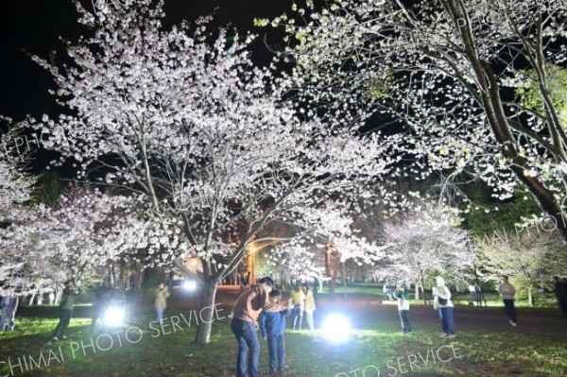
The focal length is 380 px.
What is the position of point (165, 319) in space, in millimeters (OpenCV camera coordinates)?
(-5507, 6148, 17688)

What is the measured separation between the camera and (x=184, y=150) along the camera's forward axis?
12.2m

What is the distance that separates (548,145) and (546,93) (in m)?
0.76

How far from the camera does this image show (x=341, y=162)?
12648 mm

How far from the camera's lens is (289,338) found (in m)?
12.3

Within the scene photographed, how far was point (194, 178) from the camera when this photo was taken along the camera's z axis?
16.0 meters

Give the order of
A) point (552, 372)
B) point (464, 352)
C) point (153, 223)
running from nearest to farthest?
point (552, 372)
point (464, 352)
point (153, 223)

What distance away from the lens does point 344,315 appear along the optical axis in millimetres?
20984

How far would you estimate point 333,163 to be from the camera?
12609mm

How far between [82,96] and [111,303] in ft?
28.3

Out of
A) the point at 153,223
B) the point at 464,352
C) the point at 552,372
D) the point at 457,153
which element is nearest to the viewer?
the point at 457,153

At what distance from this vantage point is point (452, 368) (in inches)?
313

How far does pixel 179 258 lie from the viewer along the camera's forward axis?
1194cm

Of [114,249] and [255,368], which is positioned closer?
[255,368]

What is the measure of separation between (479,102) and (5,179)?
23577 mm

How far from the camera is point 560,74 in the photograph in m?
11.6

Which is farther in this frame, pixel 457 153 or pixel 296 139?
pixel 296 139

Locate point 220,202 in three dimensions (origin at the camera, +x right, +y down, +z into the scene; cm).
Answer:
(-203, 46, 1221)

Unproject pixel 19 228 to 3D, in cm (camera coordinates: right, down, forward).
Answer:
(-1074, 161, 1537)

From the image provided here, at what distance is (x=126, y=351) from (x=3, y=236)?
14.6 m

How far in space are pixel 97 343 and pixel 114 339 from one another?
0.71 meters

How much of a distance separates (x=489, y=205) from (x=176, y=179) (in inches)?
1278

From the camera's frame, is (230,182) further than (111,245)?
Yes
